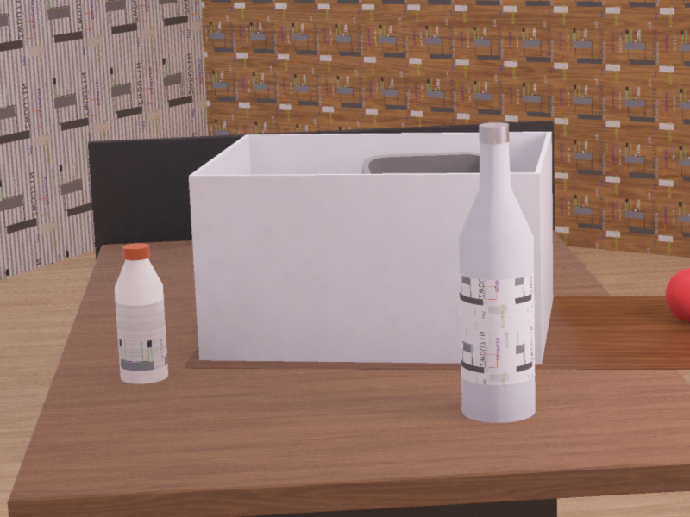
**depth from camera for the surface at x=410, y=314**
Around 1.93 m.

**what depth is the surface at x=248, y=305 at**
Around 1.96 m.

**How far are the bottle near x=496, y=293 and the surface at x=128, y=361 from each other?**
Around 0.45 m.

**quick q: the surface at x=260, y=152 farther from cam than the bottle near x=496, y=293?**
Yes.

**If I'm looking through this camera, how far away is the surface at x=262, y=252?**
Around 1.94 m.

**What is the depth value of the surface at x=357, y=329?**
Around 1.95 m.

